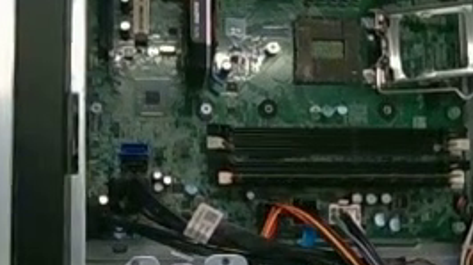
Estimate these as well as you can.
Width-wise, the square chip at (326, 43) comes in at 4.2cm.
